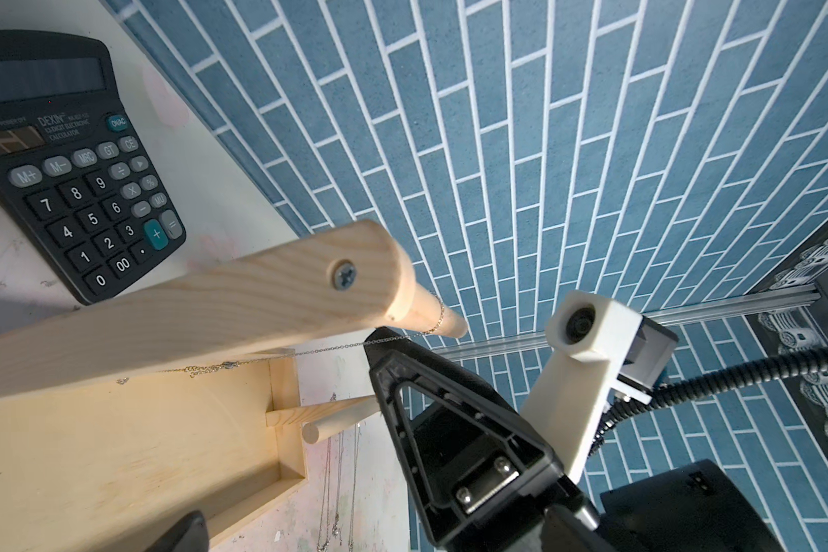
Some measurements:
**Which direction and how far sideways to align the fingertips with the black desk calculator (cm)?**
20.5 to the left

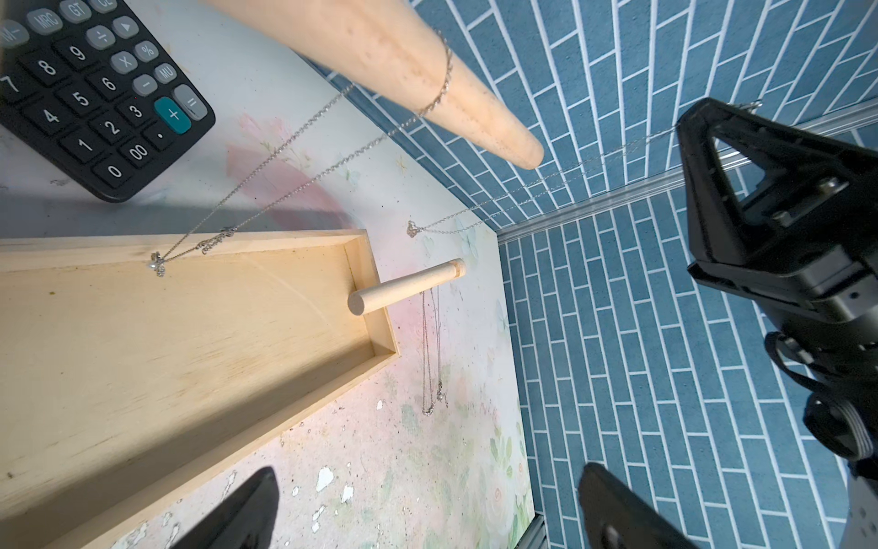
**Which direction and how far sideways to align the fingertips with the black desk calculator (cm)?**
21.3 to the left

